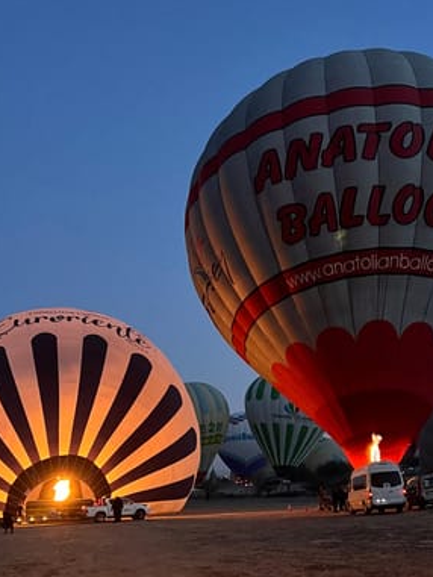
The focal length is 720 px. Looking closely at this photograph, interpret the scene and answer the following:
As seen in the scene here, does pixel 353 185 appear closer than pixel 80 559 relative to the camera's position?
No

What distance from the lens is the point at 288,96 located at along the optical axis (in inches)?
800

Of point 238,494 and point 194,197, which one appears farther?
point 238,494

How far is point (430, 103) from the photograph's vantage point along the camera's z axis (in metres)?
19.7

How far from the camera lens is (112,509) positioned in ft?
75.9

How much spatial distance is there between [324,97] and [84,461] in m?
13.4

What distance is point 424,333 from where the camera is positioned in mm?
19173

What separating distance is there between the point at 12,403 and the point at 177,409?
5930mm

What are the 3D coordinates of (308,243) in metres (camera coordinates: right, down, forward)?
(2.40, -1.17, 19.06)

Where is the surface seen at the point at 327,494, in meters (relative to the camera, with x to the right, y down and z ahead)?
(4.40, 8.12, 27.73)

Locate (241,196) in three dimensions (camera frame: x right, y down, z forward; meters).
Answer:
(0.68, -2.50, 19.98)

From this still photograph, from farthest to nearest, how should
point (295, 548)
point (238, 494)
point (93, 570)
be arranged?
point (238, 494) > point (295, 548) > point (93, 570)

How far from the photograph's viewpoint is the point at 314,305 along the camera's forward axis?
63.1ft

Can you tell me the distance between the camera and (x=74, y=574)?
872cm

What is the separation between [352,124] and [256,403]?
114 ft

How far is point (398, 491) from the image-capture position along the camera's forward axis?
19.6 meters

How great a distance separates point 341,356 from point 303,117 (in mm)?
6436

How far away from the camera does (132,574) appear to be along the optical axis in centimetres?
842

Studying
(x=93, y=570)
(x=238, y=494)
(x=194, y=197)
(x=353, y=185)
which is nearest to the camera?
(x=93, y=570)

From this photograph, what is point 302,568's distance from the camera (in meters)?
8.40

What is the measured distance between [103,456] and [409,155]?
13.3 meters

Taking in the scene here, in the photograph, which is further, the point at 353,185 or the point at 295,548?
the point at 353,185

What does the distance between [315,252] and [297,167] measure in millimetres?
2256
